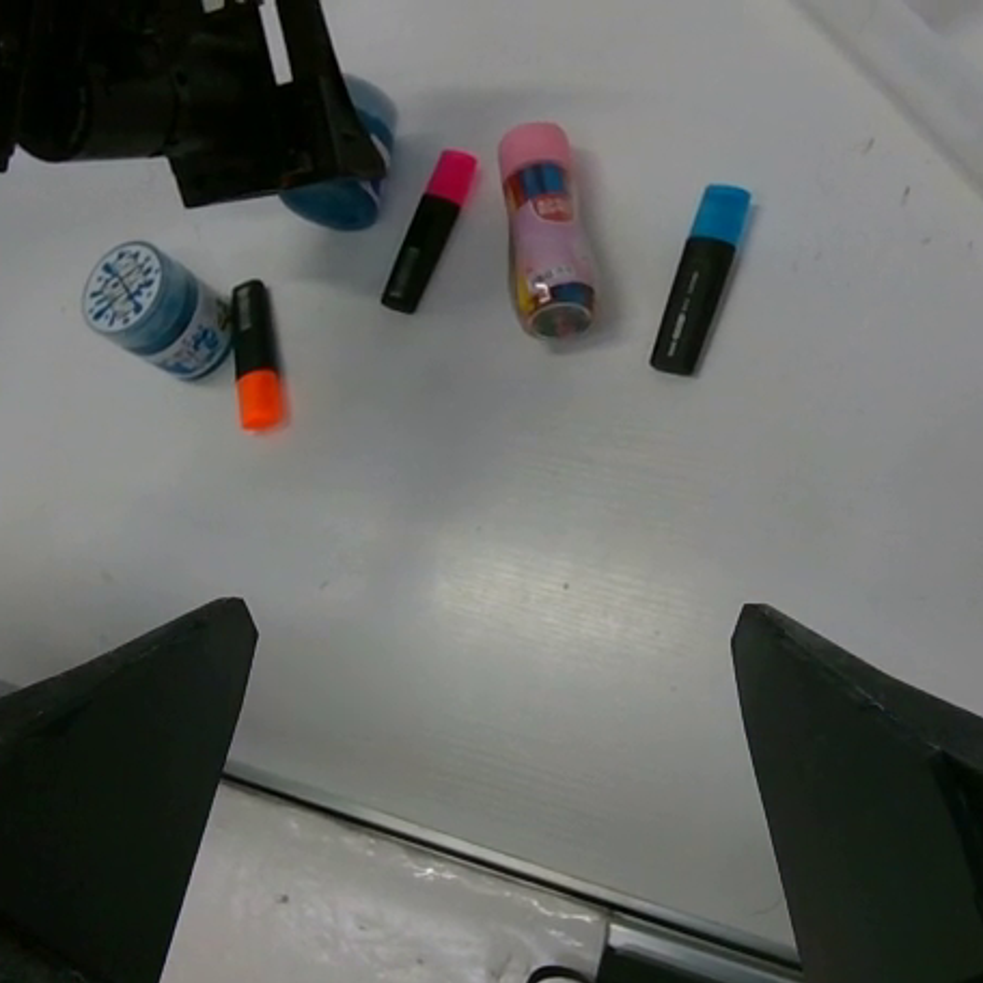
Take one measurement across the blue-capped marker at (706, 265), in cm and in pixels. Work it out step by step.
True size ≈ 10.7 cm
Edge pixels: (672, 375), (731, 187)
Apparent size = √((731 − 672)² + (375 − 187)²) = 197 px
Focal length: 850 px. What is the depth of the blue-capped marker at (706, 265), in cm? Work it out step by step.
Distance = focal length × true size / apparent size = 850 × 10.7 / 197 = 46.2 cm
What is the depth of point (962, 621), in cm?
37.2
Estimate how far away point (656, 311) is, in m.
0.46
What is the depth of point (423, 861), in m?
0.43
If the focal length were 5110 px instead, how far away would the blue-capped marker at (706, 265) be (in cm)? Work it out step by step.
Distance = focal length × true size / apparent size = 5110 × 10.7 / 197 = 277.5 cm
